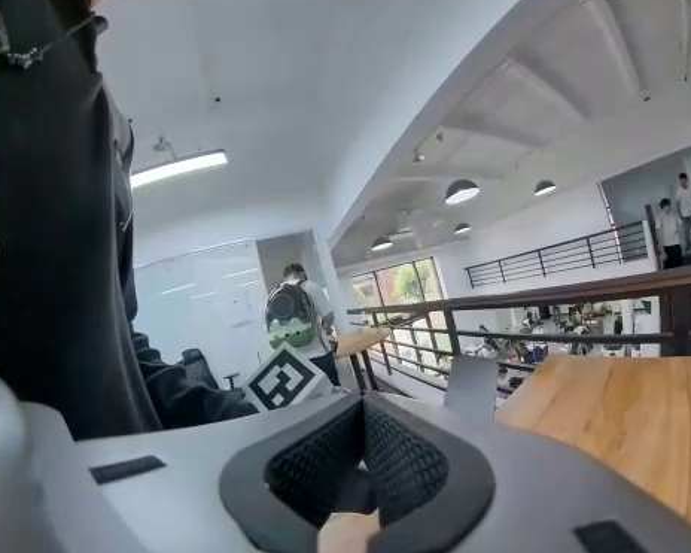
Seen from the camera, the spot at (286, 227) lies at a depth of 10.5 feet.
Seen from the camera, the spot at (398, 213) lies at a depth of 20.8 feet.
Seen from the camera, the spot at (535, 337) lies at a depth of 2.8 feet.
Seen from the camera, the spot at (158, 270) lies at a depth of 8.7 feet.
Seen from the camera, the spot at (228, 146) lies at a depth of 8.9 feet.
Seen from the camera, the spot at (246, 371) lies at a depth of 9.1 feet.
